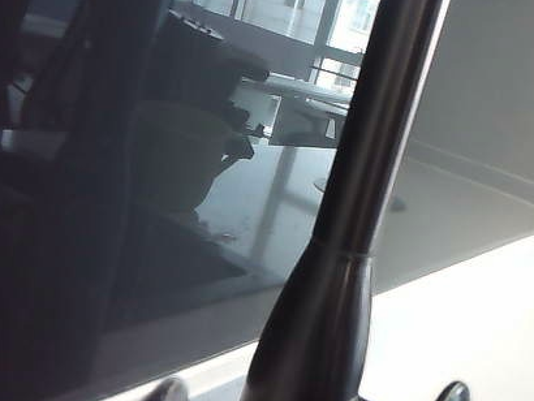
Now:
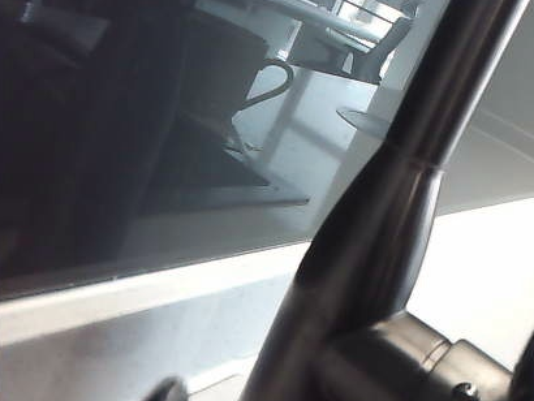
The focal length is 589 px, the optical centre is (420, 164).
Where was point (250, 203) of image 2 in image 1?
[209, 307]
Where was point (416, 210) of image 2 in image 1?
[351, 300]
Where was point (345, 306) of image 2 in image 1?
out of view
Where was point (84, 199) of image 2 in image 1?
[35, 337]
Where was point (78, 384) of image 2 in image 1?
out of view
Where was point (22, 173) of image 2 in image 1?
out of view
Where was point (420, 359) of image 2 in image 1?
out of view
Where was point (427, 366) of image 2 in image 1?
out of view
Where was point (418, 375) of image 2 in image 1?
out of view
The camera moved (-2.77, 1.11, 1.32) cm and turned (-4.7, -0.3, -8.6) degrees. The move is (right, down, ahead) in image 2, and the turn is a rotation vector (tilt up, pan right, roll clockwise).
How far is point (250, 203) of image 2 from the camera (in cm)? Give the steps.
Match in image 1: (209, 307)
Lens distortion: small
With the camera's turn undone = (209, 307) rotated by (4.7, 0.3, 8.6) degrees = (200, 225)
Parallax in x = 200 − 250 = -50 px
Pixels from centre = 200 − 420 = -220 px
Depth = (focal length × move right − pixels from centre × move ahead) ÷ parallax = (589 × (-2.77) − (-220) × 1.32) ÷ (-50) = (-1631.53 − (-290.4)) ÷ (-50) = -1341.13 ÷ (-50) = 26.8 cm
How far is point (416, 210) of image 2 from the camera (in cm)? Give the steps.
Match in image 1: (351, 300)
Lens distortion: small
With the camera's turn undone = (351, 300) rotated by (4.7, 0.3, 8.6) degrees = (339, 239)
Parallax in x = 339 − 416 = -77 px
Pixels from centre = 339 − 420 = -81 px
Depth = (focal length × move right − pixels from centre × move ahead) ÷ parallax = (589 × (-2.77) − (-81) × 1.32) ÷ (-77) = (-1631.53 − (-106.92)) ÷ (-77) = -1524.61 ÷ (-77) = 19.8 cm
